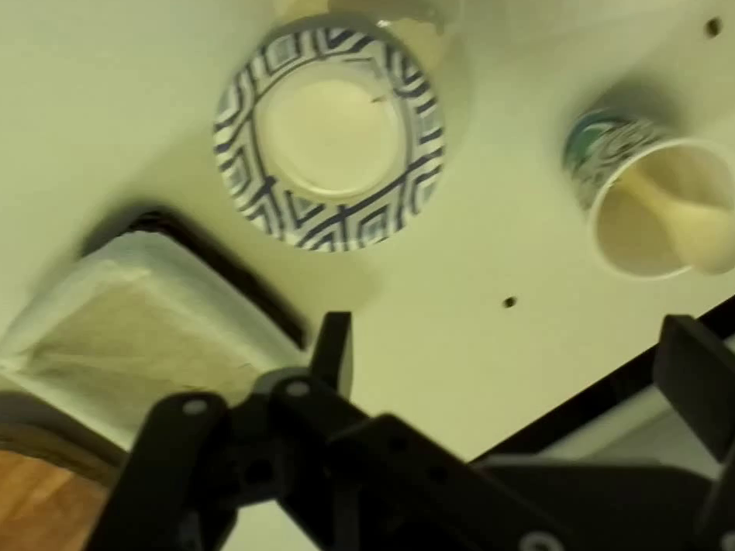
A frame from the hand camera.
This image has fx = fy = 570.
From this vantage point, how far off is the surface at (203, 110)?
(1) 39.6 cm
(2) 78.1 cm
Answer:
(1) 39.6 cm
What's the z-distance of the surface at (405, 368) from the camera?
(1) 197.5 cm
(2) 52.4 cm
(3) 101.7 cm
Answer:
(2) 52.4 cm
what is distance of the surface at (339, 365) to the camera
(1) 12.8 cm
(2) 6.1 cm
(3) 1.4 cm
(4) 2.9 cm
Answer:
(1) 12.8 cm
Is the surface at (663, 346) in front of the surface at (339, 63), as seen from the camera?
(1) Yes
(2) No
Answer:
(1) Yes
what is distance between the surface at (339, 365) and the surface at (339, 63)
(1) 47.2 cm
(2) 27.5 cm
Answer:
(2) 27.5 cm
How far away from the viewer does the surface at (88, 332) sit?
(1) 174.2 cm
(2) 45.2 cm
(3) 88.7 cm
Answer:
(2) 45.2 cm
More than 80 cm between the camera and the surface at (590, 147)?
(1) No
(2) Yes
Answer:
(1) No
